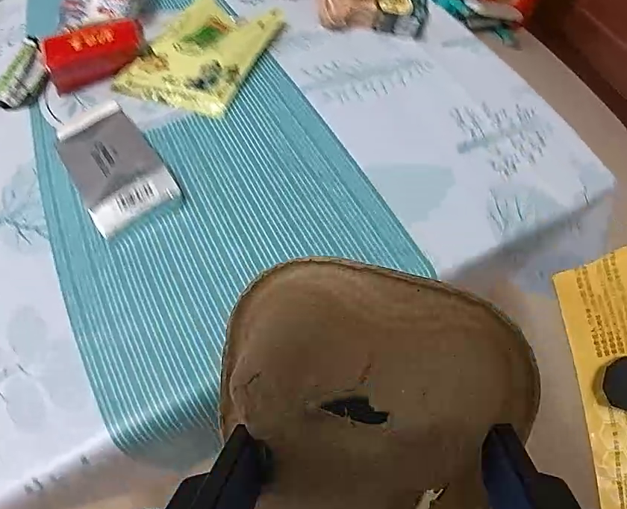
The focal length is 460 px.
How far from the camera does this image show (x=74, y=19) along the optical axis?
38.0 cm

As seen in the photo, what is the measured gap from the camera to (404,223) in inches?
12.46

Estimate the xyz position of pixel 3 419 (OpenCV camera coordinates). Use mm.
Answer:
(-196, 91, 223)

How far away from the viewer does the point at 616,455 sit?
133mm

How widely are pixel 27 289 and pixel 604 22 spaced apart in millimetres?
2278

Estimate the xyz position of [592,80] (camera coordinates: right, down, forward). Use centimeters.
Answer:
(121.1, -83.9, 169.3)

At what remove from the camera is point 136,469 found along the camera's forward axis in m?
0.281

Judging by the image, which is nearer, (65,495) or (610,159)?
(65,495)

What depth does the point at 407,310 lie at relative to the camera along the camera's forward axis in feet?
0.381

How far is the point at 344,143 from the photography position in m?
0.351

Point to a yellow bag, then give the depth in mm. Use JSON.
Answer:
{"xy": [201, 53], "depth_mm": 365}

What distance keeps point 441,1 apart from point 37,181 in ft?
5.593

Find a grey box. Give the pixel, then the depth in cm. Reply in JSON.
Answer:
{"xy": [119, 172], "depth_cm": 29.3}

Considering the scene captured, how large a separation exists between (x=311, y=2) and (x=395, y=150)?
246 millimetres

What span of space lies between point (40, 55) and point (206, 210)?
0.283 m

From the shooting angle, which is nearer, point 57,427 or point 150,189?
point 57,427

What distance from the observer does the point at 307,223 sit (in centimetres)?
31.0

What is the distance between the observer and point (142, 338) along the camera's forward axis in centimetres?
25.9

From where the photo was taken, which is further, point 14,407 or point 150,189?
point 150,189

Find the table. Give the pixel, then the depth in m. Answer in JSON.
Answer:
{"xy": [443, 127], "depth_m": 0.374}

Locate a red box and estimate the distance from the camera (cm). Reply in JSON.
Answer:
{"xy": [92, 49], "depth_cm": 33.5}
